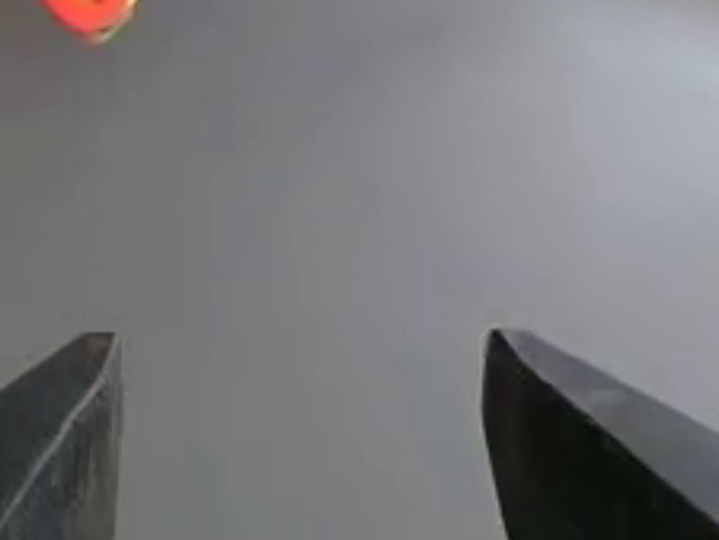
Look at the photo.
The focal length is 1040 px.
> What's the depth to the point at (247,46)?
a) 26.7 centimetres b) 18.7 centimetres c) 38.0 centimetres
c) 38.0 centimetres
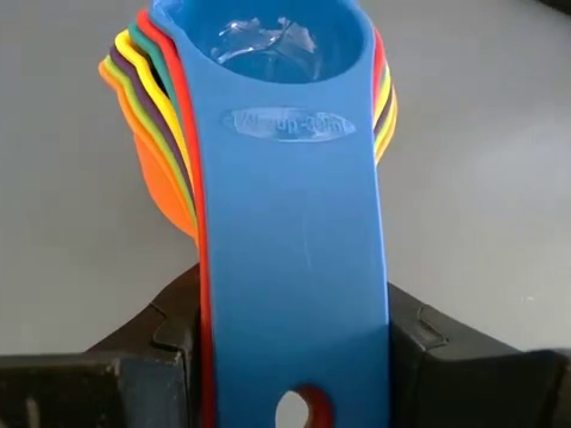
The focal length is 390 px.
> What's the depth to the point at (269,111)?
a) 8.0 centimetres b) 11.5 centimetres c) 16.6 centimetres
a) 8.0 centimetres
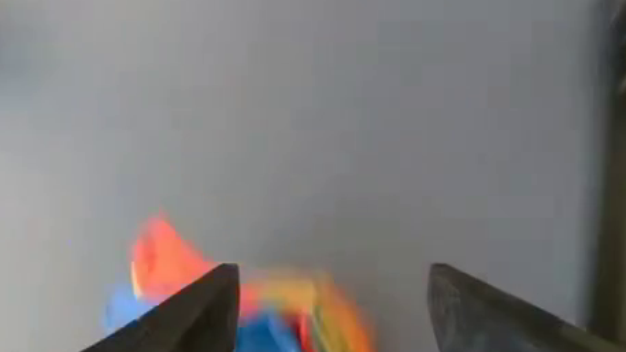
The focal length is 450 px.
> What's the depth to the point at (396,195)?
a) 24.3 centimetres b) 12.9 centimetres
a) 24.3 centimetres
